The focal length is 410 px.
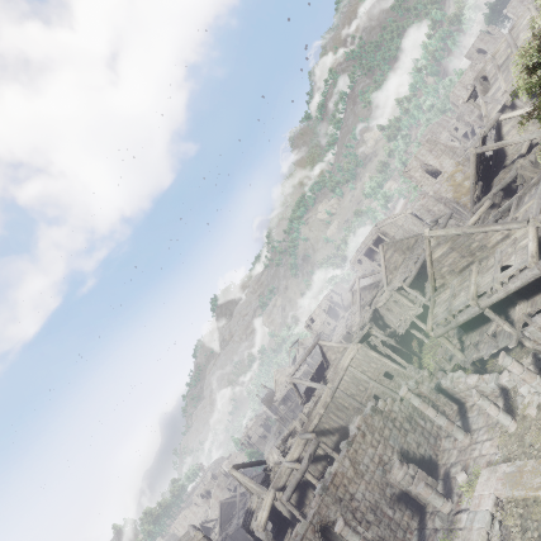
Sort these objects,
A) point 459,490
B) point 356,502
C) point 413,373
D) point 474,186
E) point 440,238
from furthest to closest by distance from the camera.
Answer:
point 413,373
point 474,186
point 440,238
point 356,502
point 459,490

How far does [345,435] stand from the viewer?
112 feet

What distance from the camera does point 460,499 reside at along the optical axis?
60.8 ft

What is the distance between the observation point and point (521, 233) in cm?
1904

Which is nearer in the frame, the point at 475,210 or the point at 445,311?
the point at 445,311

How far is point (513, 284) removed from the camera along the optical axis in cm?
1872

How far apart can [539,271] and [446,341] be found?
8468 mm

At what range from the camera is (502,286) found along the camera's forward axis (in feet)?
63.2

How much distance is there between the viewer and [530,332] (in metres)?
17.0

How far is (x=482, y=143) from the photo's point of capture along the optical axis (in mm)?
27744

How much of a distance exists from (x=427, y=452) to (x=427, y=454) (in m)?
0.07

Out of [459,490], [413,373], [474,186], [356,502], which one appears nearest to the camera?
[459,490]

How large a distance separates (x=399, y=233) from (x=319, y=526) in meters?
51.9

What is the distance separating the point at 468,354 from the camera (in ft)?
80.1

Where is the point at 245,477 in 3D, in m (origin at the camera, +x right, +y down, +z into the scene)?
(-1.86, 16.41, 34.59)

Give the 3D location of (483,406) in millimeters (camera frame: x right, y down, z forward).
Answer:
(9534, 5934, 18173)

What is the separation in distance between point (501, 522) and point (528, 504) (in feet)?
5.43

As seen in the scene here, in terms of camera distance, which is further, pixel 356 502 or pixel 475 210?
pixel 475 210

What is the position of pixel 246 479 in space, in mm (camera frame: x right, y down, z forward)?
(-1742, 16470, 34304)

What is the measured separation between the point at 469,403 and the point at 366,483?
7.27 m

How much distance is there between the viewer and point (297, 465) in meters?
30.7

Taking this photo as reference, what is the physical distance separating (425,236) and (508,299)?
567 centimetres

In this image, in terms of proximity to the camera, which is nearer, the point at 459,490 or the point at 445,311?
the point at 459,490
